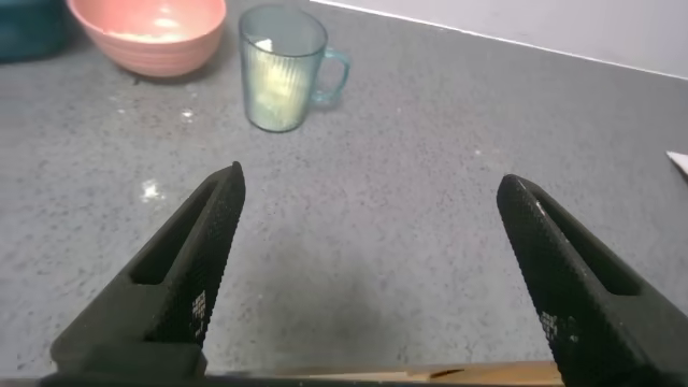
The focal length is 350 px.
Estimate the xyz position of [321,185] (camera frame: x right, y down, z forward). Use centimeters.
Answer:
(-2.1, -1.3, 37.6)

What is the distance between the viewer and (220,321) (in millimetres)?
278

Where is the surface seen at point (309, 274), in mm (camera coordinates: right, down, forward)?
(-29, 70, 318)

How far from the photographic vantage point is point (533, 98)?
0.575 meters

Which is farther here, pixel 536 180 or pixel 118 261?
pixel 536 180

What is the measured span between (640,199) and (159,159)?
628mm

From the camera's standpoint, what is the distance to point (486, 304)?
343 mm

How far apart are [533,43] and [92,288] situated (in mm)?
798

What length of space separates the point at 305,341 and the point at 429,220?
18.4cm

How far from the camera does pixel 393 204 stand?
38.5 cm

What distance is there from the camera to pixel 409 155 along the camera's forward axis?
0.432m

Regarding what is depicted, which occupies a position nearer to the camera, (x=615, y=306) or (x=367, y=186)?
(x=615, y=306)

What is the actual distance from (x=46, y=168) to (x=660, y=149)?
85.1 cm

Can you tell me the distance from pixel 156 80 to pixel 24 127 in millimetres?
133

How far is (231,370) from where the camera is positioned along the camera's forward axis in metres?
0.262

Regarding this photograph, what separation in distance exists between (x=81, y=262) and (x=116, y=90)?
0.664ft

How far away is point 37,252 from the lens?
0.274 m

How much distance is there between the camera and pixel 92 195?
0.310 metres

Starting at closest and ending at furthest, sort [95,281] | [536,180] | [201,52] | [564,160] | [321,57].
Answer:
1. [95,281]
2. [321,57]
3. [201,52]
4. [536,180]
5. [564,160]

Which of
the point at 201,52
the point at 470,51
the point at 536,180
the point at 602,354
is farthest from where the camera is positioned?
the point at 470,51

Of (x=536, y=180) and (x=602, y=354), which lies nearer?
(x=602, y=354)

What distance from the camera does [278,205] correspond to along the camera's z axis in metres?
0.350

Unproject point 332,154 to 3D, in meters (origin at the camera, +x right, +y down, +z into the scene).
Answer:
(-0.010, -0.050, 0.404)
